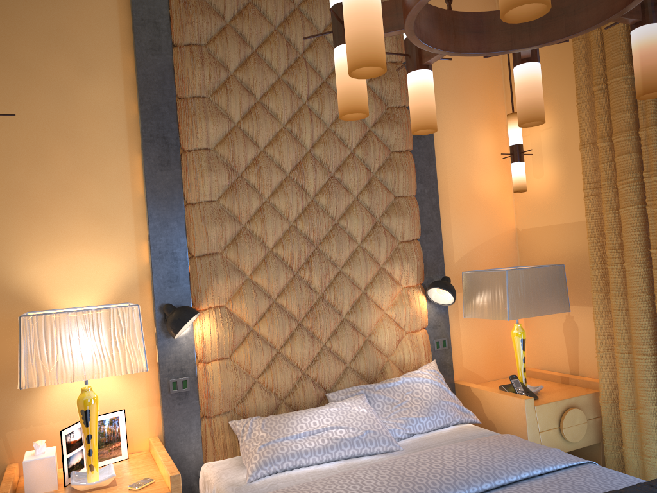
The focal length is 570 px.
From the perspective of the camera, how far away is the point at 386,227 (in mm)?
3644

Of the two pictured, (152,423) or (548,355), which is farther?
(548,355)

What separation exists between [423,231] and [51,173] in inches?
88.2

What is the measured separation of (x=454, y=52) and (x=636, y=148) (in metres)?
1.85

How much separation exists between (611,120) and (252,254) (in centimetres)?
214

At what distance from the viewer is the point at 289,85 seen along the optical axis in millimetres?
3413

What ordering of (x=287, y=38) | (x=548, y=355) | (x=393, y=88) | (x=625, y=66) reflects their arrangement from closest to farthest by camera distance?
(x=625, y=66), (x=287, y=38), (x=393, y=88), (x=548, y=355)

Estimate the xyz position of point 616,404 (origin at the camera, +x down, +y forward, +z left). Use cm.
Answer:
(85, 331, -168)

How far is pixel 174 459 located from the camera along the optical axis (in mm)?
3039

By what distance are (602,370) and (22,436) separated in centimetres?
317

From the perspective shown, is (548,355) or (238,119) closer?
(238,119)

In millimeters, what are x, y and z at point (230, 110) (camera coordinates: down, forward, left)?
(-842, 3229, 555)

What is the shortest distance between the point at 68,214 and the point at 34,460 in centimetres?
120

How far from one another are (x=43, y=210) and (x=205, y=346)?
1.08 metres

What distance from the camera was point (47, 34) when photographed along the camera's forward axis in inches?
116

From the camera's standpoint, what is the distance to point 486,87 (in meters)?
4.13

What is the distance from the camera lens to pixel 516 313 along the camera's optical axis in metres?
3.33

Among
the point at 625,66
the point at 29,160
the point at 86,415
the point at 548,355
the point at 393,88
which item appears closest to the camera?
the point at 86,415

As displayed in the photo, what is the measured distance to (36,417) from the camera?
2827 mm

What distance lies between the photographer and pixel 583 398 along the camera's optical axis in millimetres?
3424

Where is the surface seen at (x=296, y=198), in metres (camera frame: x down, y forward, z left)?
(-0.35, 3.36, 0.19)

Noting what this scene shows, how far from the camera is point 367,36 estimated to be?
1.23 metres

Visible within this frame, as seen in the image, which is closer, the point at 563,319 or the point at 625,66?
the point at 625,66
